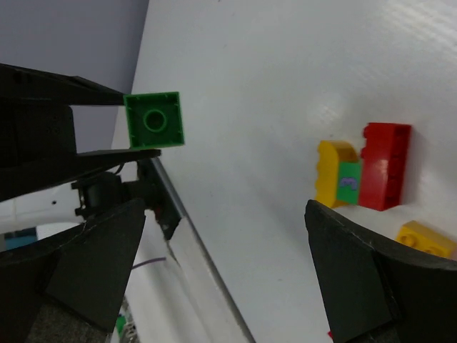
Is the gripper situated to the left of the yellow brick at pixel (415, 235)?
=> yes
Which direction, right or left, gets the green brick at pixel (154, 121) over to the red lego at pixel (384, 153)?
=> right
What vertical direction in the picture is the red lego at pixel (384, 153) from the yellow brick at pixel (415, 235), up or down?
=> up
